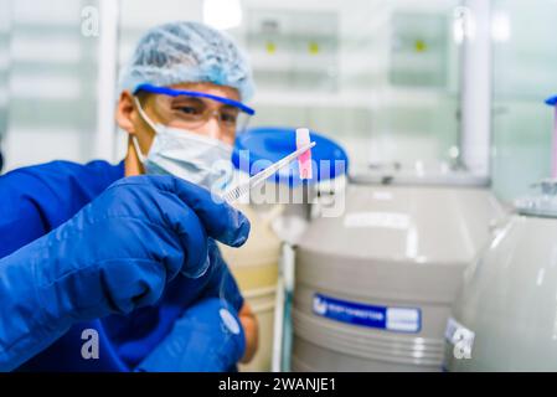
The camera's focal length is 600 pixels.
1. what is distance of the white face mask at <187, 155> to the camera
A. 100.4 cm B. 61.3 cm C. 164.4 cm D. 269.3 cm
A. 100.4 cm
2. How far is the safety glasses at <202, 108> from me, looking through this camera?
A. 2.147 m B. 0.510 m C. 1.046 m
C. 1.046 m
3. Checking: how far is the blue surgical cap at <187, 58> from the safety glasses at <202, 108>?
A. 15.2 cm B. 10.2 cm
B. 10.2 cm
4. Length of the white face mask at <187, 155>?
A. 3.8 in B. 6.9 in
B. 6.9 in
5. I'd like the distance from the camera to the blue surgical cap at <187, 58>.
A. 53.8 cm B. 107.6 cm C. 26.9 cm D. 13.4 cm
B. 107.6 cm
